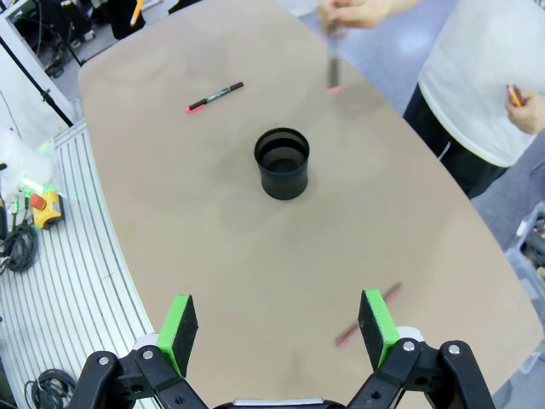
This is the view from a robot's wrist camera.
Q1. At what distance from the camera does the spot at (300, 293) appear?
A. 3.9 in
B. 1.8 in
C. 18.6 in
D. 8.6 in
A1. C. 18.6 in

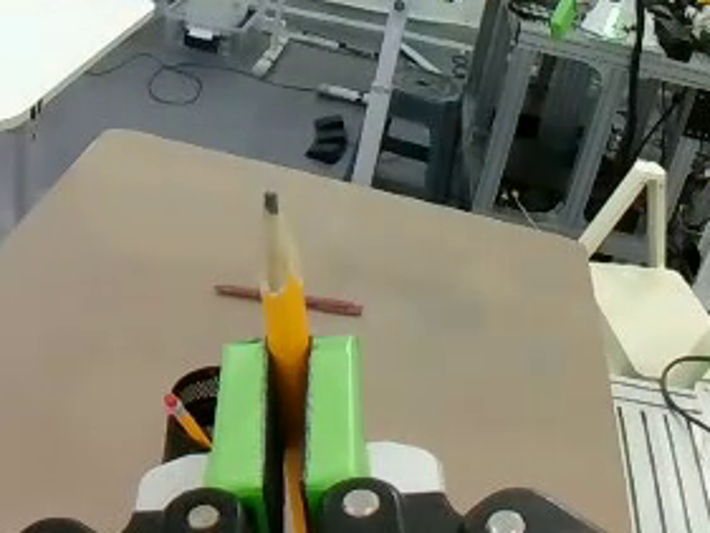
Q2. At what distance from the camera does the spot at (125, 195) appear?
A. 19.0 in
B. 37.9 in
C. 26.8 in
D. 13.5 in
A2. B. 37.9 in

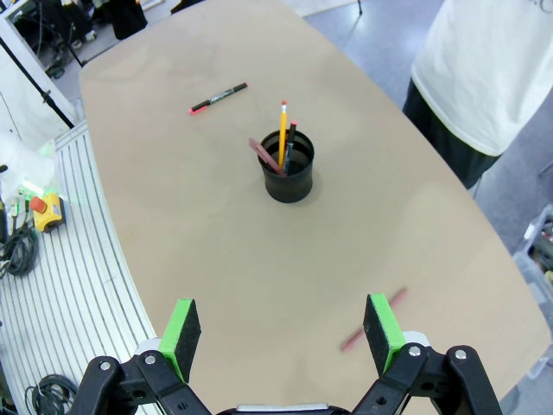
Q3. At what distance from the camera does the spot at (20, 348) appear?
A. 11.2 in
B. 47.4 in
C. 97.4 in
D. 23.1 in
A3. D. 23.1 in

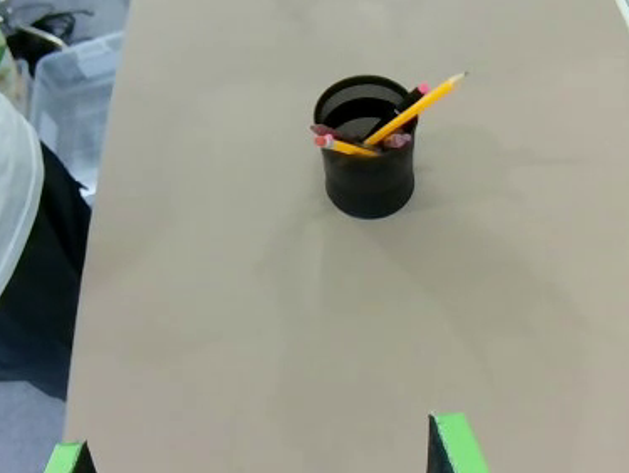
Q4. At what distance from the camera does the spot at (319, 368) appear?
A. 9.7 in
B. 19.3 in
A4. B. 19.3 in

